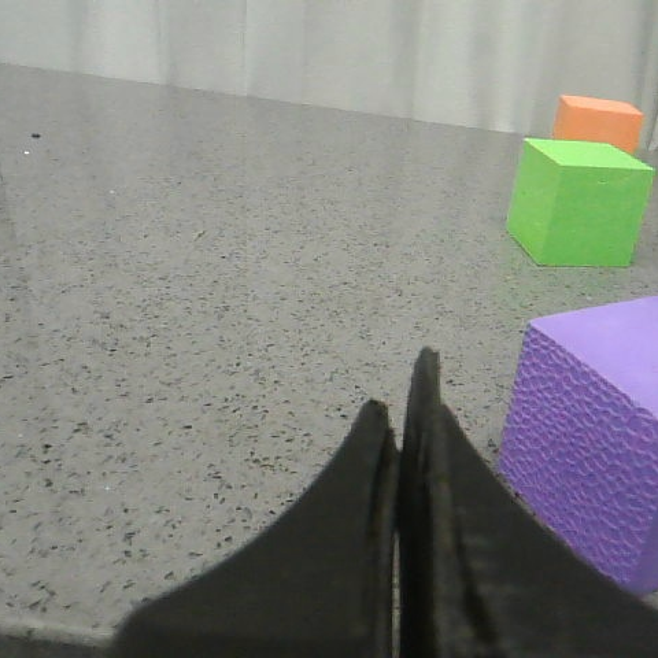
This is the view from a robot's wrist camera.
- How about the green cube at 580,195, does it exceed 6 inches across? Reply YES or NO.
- NO
